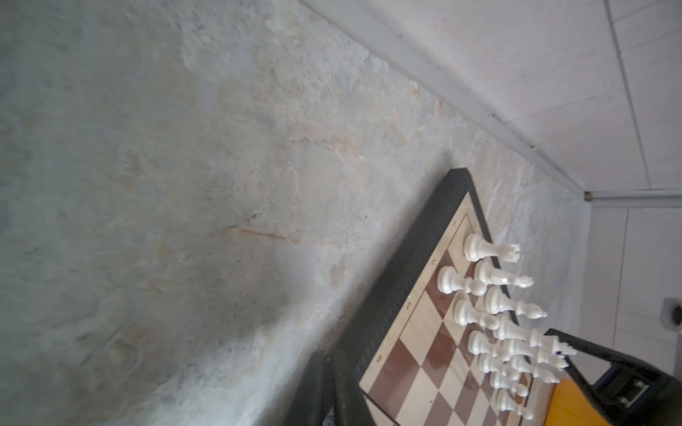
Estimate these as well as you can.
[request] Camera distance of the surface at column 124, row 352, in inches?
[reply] 3.0
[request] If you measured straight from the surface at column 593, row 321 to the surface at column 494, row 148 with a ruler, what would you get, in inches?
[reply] 23.7
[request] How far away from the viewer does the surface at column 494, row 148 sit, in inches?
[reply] 8.7
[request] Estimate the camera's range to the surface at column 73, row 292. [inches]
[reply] 2.7
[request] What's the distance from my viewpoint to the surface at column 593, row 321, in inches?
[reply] 21.0
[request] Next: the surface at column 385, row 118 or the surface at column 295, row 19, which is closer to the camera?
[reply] surface at column 295, row 19
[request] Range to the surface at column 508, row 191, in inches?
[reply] 9.7
